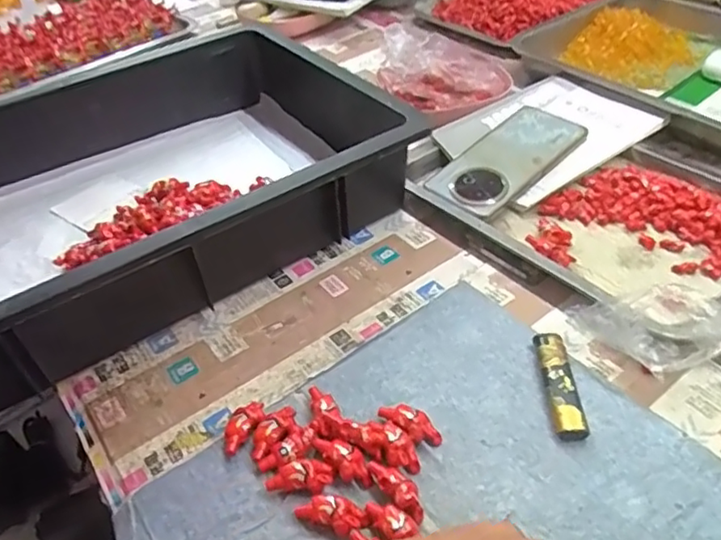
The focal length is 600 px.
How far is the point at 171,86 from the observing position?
2.165ft

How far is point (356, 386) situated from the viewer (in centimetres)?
41.1

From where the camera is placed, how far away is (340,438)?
370mm

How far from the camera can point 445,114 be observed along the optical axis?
2.038 feet

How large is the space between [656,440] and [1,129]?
632mm

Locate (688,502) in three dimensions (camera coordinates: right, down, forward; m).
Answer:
(0.184, 0.130, 0.336)

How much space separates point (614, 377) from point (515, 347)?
67 millimetres

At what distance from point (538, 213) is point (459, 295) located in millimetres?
121

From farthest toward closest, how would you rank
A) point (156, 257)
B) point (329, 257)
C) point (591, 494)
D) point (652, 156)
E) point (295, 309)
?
point (652, 156) > point (329, 257) > point (295, 309) > point (156, 257) > point (591, 494)

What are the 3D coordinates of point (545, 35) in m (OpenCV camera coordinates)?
(0.225, -0.286, 0.731)

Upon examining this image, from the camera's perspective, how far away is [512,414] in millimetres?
386

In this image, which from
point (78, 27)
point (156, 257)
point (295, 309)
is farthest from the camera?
point (78, 27)

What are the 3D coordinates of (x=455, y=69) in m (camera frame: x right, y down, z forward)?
(0.099, -0.208, 0.622)

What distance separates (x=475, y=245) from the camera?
1.619 ft

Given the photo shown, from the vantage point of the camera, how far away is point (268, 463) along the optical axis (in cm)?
36.7

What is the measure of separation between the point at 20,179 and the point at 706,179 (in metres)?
0.661

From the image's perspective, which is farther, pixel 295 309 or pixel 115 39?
pixel 115 39

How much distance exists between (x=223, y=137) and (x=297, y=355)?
0.332m

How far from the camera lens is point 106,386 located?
0.429 meters

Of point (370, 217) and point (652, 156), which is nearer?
point (370, 217)

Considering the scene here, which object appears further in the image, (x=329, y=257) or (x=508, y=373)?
(x=329, y=257)

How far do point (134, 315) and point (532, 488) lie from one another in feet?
0.991

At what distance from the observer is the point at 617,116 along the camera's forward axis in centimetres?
59.4
